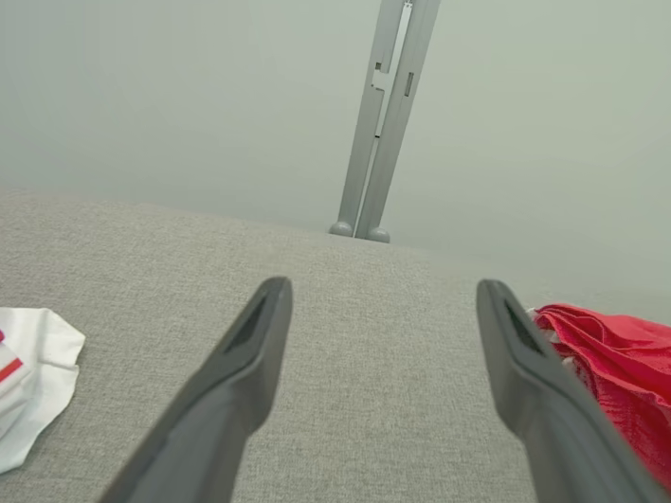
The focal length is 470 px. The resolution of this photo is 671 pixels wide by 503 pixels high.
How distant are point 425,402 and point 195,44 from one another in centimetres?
60.6

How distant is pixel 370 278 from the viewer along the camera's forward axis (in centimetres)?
39.1

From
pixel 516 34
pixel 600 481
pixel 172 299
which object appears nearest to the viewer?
pixel 600 481

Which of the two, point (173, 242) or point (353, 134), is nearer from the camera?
point (173, 242)

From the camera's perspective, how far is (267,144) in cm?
74.2

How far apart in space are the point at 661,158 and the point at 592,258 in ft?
0.696

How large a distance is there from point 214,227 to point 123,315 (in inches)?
6.28

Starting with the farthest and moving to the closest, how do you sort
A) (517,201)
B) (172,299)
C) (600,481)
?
(517,201) → (172,299) → (600,481)

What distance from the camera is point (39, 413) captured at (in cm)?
21.9

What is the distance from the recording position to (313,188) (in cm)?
78.0

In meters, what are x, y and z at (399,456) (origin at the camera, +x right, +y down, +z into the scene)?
(0.034, 0.108, 0.236)

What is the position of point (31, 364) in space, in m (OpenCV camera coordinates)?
(-0.147, 0.055, 0.228)

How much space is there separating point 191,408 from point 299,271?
1.021 feet

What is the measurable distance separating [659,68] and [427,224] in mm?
444

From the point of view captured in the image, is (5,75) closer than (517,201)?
Yes

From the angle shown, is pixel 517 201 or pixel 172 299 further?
pixel 517 201

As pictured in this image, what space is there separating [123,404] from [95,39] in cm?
60.4

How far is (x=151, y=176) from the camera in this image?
29.80 inches

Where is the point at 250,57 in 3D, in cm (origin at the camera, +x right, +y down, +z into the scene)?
(-12.0, -27.9, 68.1)

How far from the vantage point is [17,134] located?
0.715 meters

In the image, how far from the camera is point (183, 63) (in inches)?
26.81

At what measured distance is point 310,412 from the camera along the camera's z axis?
0.825ft

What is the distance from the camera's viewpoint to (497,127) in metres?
0.738
